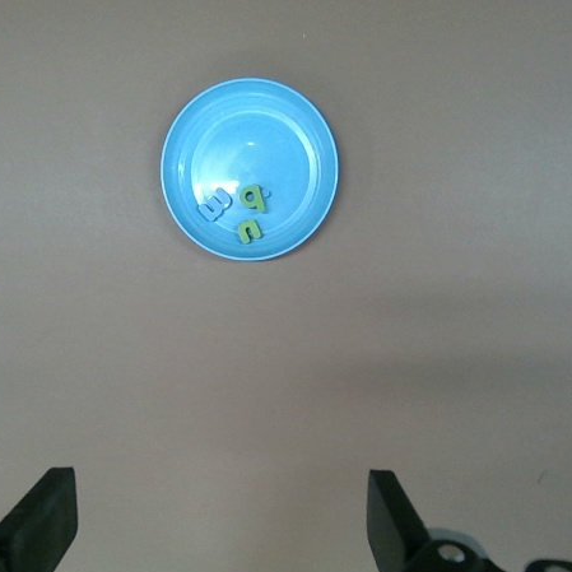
Q: Let's figure out how wide the blue plate at (250, 133) is.
A: roughly 19.7 cm
Q: What's the depth to the blue plate at (250, 133)?
A: The camera is 56.3 cm from the blue plate at (250, 133).
